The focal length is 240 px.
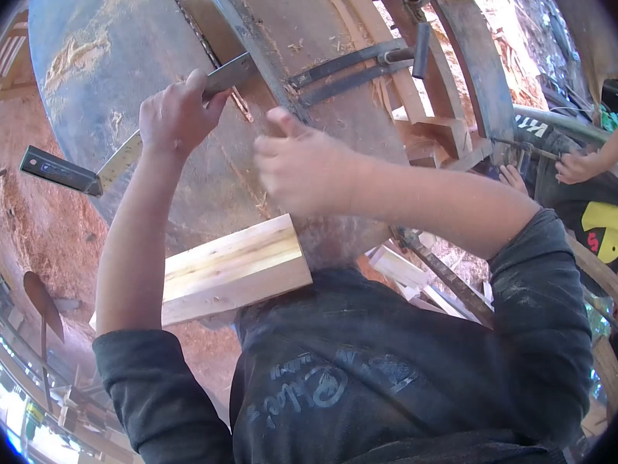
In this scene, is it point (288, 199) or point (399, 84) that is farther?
point (399, 84)

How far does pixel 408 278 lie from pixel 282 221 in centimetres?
122.7

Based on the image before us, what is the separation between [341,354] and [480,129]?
2.484 feet

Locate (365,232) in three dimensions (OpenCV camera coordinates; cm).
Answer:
(12.2, 0.1, 50.4)

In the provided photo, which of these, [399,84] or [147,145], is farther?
[399,84]

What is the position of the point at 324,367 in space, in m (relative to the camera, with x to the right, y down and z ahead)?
(0.014, 0.123, 0.189)

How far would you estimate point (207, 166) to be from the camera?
1.220 ft

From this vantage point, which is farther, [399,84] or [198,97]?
[399,84]

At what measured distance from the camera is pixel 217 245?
41.5cm

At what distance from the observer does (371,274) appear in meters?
1.70

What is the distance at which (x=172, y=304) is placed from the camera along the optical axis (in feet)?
1.01

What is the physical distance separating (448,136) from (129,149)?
2.338ft

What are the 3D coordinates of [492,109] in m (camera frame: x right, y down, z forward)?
(0.597, -0.389, 0.517)

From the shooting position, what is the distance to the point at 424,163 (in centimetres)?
52.5

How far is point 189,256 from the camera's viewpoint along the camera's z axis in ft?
1.34

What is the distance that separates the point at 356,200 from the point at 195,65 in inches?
13.36

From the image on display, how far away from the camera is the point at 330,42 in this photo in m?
0.31

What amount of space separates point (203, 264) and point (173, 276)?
0.204ft

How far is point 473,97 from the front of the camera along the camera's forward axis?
498mm

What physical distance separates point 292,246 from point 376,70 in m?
0.35

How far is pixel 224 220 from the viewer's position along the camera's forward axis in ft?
1.39
